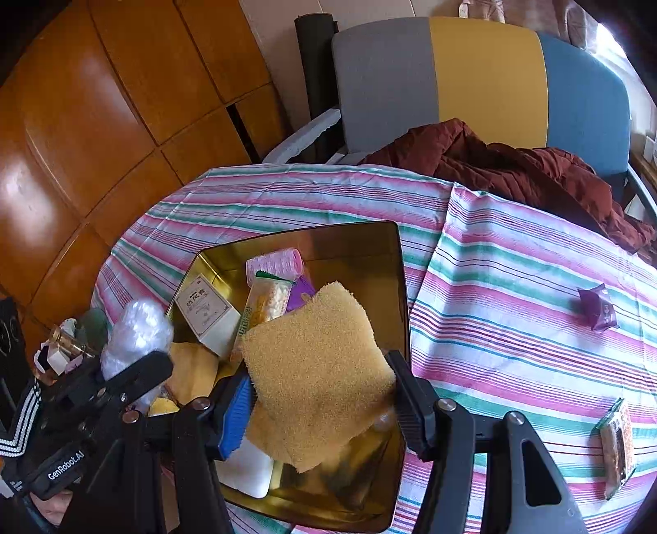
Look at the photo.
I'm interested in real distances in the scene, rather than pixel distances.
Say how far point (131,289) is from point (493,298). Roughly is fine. ~65 cm
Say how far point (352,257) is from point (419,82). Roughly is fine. ~75 cm
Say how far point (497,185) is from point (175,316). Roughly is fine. ~55 cm
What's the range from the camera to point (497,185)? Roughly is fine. ~34 cm
